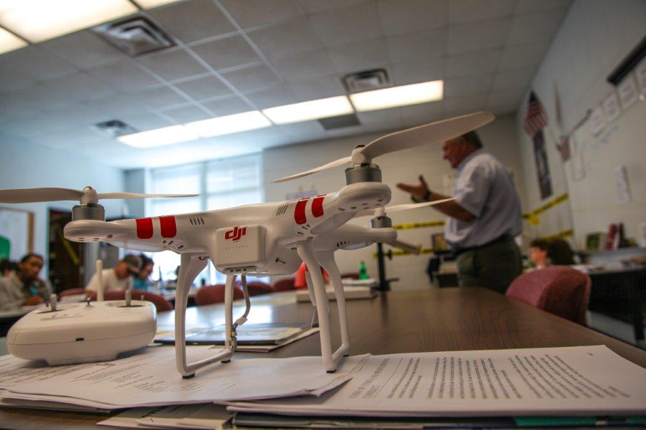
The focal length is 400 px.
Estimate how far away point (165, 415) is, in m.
0.363
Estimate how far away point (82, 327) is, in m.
0.625
